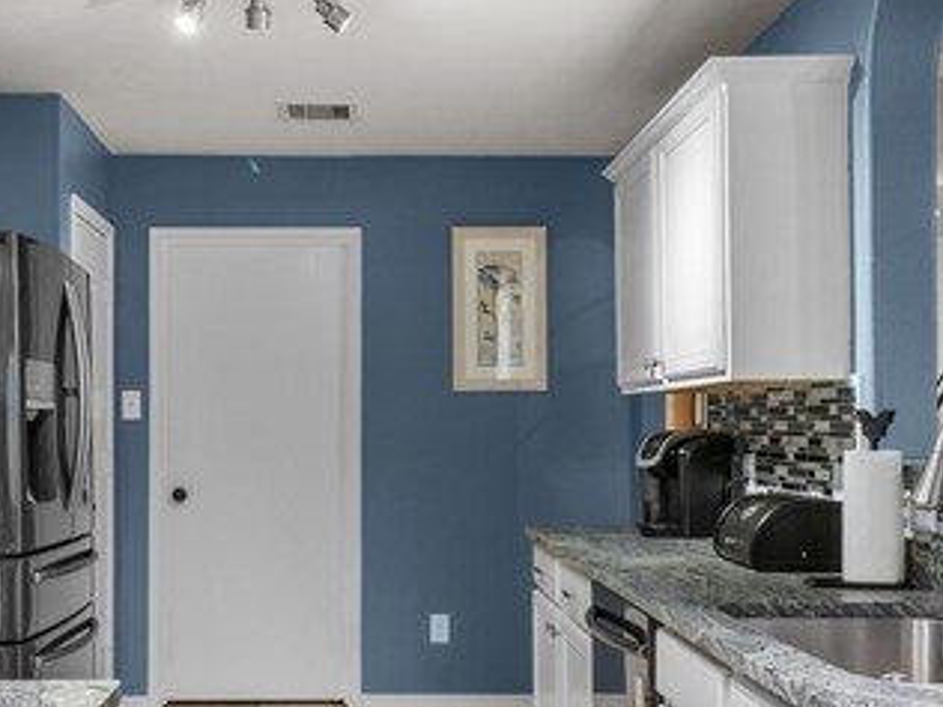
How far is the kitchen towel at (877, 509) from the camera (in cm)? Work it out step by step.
Endpoints: (873, 449), (873, 586)
Physical size ≈ 29.1 cm
Apparent size = 586 − 449 = 137 px
Focal length ≈ 1130 px
Depth = focal length × physical size / apparent size = 1130 × 29.1 / 137 = 240.0 cm
